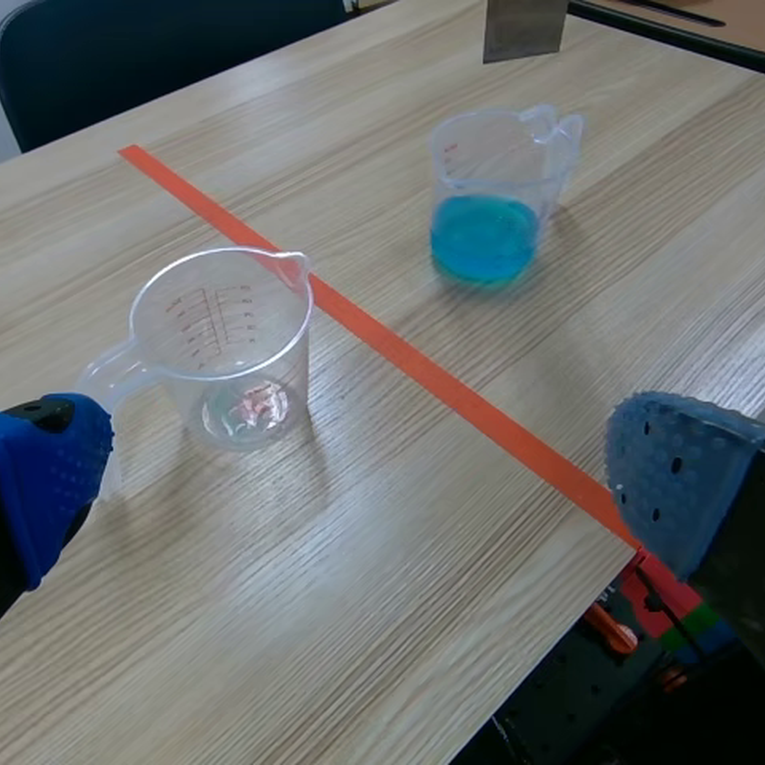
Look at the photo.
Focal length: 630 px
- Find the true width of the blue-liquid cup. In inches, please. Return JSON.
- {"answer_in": 3.0}
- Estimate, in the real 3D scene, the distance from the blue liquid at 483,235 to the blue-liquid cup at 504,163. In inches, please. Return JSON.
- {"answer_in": 3.2}
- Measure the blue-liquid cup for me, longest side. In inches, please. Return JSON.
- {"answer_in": 4.5}
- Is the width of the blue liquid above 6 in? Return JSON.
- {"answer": false}
